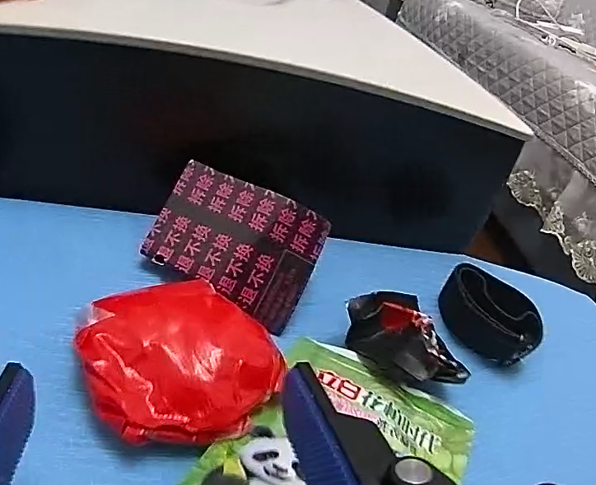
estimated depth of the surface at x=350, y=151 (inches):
10.4
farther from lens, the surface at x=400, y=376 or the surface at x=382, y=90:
surface at x=382, y=90
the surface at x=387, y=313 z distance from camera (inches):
9.2
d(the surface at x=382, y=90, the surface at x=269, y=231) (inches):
3.7
